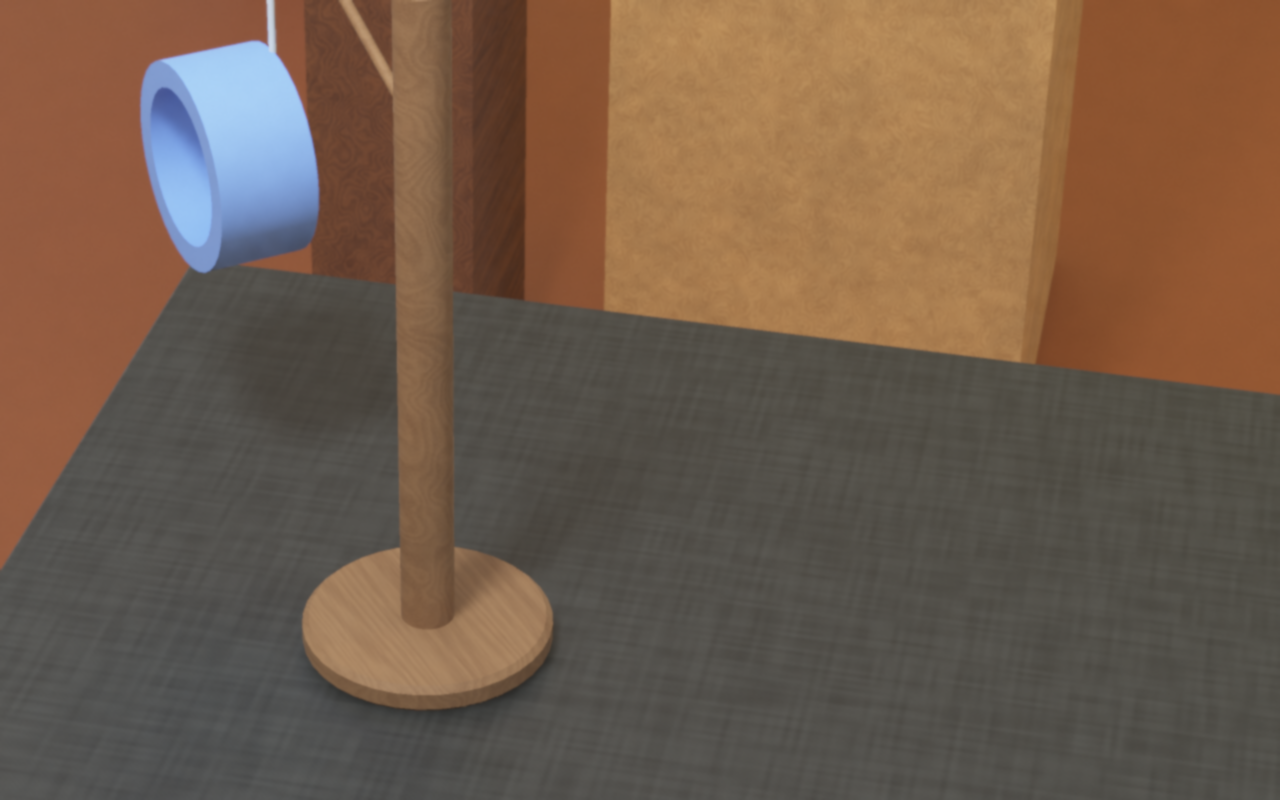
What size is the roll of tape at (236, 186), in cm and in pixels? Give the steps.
Physical size ≈ 9.9 cm
Edge pixels: (205, 51), (254, 260)
Size in pixels = √((254 − 205)² + (260 − 51)²) = 215 px
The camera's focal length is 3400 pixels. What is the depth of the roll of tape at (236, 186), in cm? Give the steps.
Depth = focal length × physical size ÷ size in pixels = 3400 × 9.9 ÷ 215 = 156.6 cm
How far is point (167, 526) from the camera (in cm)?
165.0
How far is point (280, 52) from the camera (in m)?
3.56
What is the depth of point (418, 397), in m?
1.49
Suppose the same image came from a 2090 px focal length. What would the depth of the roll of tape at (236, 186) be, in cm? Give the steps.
Depth = focal length × physical size ÷ size in pixels = 2090 × 9.9 ÷ 215 = 96.2 cm
